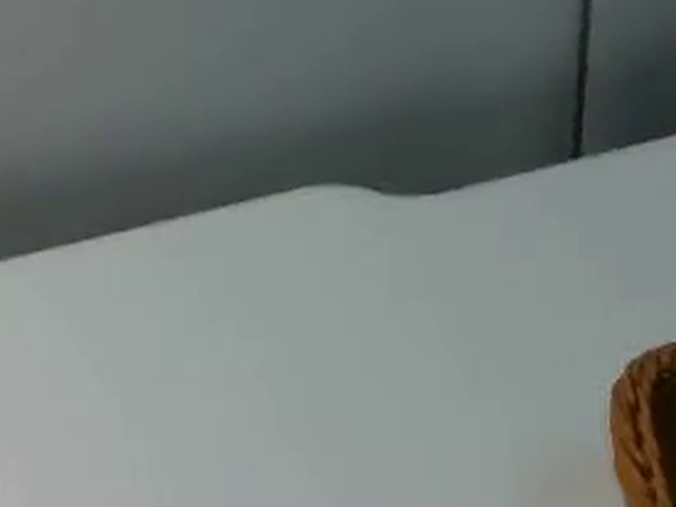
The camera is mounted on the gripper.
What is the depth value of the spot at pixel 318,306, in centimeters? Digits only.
72.1
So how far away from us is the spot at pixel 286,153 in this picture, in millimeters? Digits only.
827
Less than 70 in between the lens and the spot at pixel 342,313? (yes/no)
Yes
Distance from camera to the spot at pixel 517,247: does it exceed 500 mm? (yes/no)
Yes
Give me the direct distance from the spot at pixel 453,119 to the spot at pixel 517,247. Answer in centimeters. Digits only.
12.3
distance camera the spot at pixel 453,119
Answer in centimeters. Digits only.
84.0
